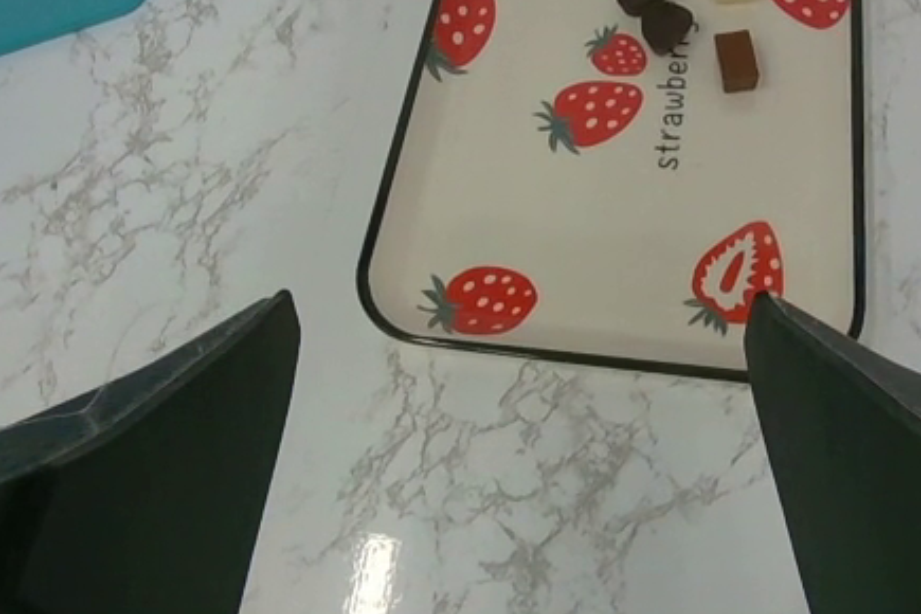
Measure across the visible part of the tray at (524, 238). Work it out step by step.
Actual size ≈ 26.8 cm
Opposite edges: (399, 121), (860, 121)
Size in pixels = 860 - 399 = 461 px
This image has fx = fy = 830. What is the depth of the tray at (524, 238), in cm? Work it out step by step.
Distance from the camera = focal length * actual size / size in pixels = 830 * 26.8 / 461 = 48.3 cm
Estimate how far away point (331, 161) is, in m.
0.517
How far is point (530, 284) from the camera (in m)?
0.453
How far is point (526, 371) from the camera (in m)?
0.434
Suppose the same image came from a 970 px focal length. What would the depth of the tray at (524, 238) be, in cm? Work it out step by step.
Distance from the camera = focal length * actual size / size in pixels = 970 * 26.8 / 461 = 56.4 cm
